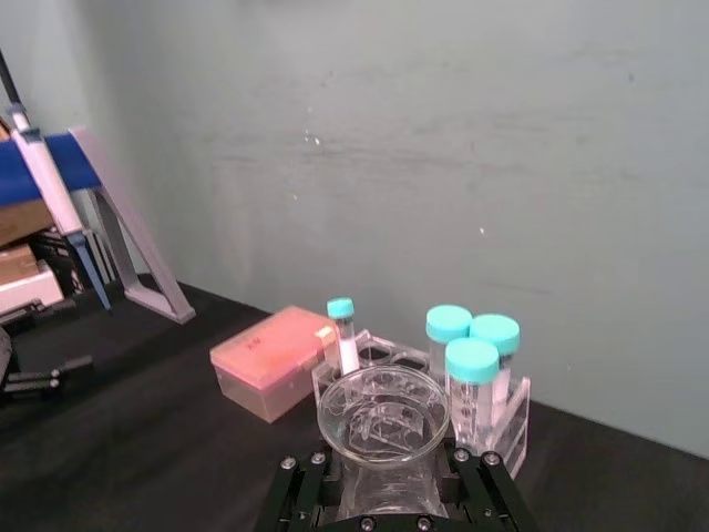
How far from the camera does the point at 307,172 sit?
86.4cm

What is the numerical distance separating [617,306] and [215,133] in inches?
33.99

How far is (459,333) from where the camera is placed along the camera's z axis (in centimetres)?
31.0

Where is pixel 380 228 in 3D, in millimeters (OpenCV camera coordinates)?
(49, -70, 805)

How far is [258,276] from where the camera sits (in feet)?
3.606

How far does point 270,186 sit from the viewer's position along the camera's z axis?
0.944m

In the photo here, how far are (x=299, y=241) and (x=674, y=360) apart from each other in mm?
689

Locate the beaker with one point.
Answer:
[382, 416]

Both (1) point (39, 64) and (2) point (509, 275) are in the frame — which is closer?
(2) point (509, 275)

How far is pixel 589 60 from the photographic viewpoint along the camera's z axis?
0.516 metres

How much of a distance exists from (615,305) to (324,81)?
58.3 centimetres

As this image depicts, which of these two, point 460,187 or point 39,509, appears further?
point 460,187

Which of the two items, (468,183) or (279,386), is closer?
(279,386)

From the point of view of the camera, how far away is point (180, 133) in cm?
107.2

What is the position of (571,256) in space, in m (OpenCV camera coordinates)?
(0.308, -0.015, 0.615)

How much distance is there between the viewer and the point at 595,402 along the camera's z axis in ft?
2.216

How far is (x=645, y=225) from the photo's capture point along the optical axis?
546 mm

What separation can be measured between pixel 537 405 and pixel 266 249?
76.1 centimetres
